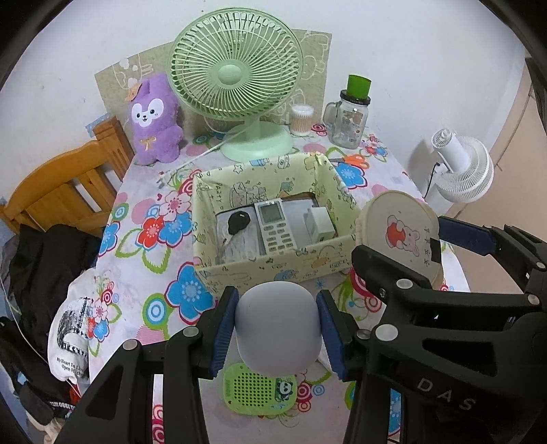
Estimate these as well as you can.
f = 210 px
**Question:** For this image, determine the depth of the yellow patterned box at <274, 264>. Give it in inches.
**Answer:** 8.3 in

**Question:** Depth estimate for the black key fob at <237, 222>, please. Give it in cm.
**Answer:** 29.3 cm

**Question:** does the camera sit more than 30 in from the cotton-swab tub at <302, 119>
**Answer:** no

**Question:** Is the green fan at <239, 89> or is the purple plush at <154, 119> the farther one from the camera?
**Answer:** the purple plush

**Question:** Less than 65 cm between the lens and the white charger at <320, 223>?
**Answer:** yes

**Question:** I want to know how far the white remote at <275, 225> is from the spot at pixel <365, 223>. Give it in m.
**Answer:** 0.198 m

